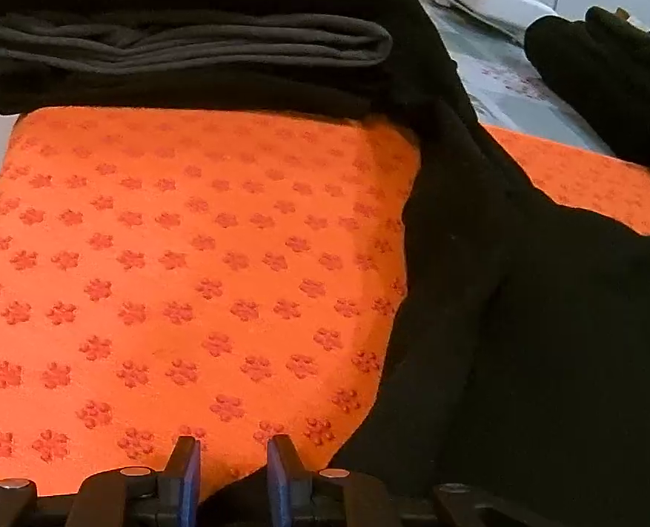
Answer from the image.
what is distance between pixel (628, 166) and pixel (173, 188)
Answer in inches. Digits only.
19.0
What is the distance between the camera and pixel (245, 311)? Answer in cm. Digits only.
22.3
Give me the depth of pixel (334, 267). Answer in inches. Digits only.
10.2
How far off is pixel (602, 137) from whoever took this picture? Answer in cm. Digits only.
57.2
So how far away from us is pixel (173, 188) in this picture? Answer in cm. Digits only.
27.3
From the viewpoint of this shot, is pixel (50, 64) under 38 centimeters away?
yes
